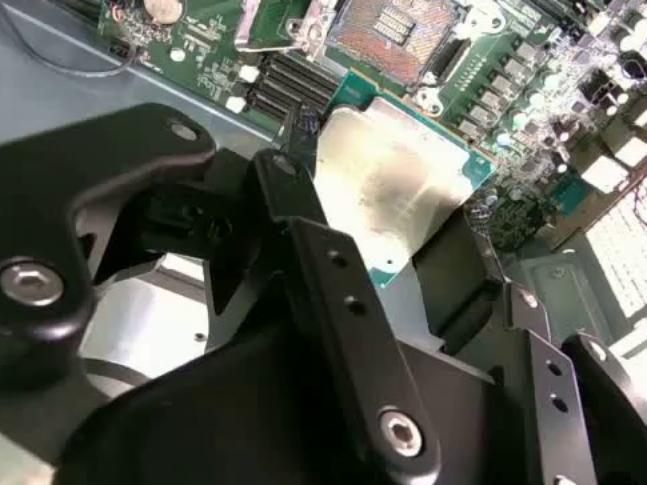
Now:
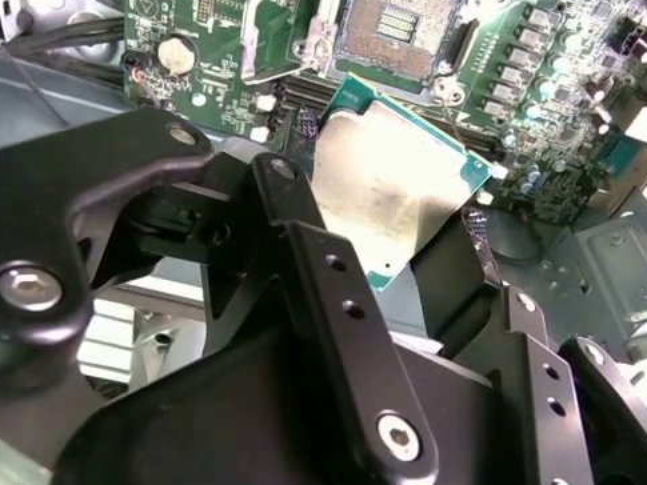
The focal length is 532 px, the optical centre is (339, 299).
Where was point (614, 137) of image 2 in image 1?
[569, 178]
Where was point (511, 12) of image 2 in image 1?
[502, 40]
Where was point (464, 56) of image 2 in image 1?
[451, 72]
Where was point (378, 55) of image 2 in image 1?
[369, 51]
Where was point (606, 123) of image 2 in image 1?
[565, 163]
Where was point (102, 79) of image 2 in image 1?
[73, 8]
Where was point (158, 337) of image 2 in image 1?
hidden
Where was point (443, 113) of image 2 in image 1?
hidden
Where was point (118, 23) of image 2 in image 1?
out of view
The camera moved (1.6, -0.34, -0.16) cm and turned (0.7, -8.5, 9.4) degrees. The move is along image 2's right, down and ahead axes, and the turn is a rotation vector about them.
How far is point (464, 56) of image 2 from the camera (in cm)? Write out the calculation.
Match in image 1: (451, 72)
Lens distortion: small
Without the rotation = (451, 72) rotated by (-0.7, 8.5, -9.4) degrees = (495, 49)
Shift in x = 495 - 464 = 31 px
Pixels from centre = 495 - 339 = 156 px
Depth = (focal length · move right - pixels from centre · move ahead) / shift = (532 · 1.6 - 156 · (-0.16)) / 31 = (851.2 - (-24.96)) / 31 = 876.16 / 31 = 28.3 cm
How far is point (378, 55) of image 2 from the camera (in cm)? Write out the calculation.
Match in image 1: (369, 51)
Lens distortion: small
Without the rotation = (369, 51) rotated by (-0.7, 8.5, -9.4) degrees = (407, 47)
Shift in x = 407 - 378 = 29 px
Pixels from centre = 407 - 339 = 68 px
Depth = (focal length · move right - pixels from centre · move ahead) / shift = (532 · 1.6 - 68 · (-0.16)) / 29 = (851.2 - (-10.88)) / 29 = 862.08 / 29 = 29.7 cm
